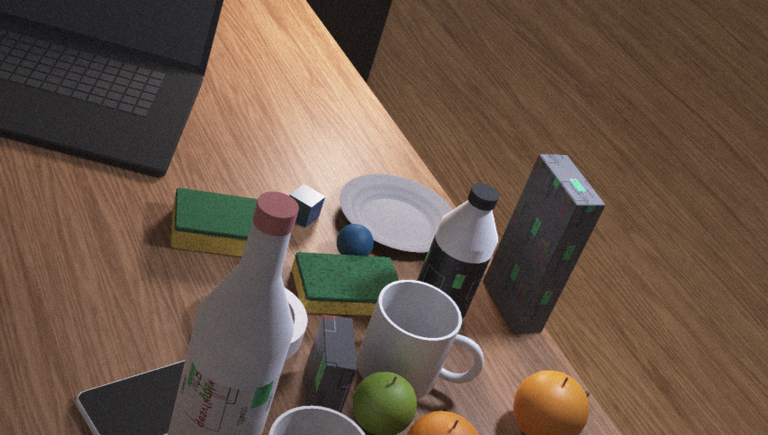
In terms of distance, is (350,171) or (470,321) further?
(350,171)

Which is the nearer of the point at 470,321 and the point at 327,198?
the point at 470,321

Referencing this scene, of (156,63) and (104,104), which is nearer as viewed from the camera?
(104,104)

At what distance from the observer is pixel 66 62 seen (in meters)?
1.348

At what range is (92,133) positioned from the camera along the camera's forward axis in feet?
4.090

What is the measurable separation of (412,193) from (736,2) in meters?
3.640

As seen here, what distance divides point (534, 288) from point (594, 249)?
1.604 metres

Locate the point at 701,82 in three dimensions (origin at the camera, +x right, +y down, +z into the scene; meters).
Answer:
(1.128, -0.478, 3.749)

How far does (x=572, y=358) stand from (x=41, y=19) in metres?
1.412

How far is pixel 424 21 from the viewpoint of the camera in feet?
11.512

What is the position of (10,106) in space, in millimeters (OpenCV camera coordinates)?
(-440, -131, 1243)

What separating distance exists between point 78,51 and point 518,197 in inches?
64.09

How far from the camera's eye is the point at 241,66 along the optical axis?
1.489 metres

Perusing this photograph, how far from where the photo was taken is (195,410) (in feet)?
2.724

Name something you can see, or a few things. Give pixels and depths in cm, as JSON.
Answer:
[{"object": "bottle", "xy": [241, 334], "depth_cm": 78.1}, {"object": "box", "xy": [331, 363], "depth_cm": 95.9}]

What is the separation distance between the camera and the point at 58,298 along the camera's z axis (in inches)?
40.86

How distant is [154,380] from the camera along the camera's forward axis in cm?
97.9

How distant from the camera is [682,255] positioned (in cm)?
281.0
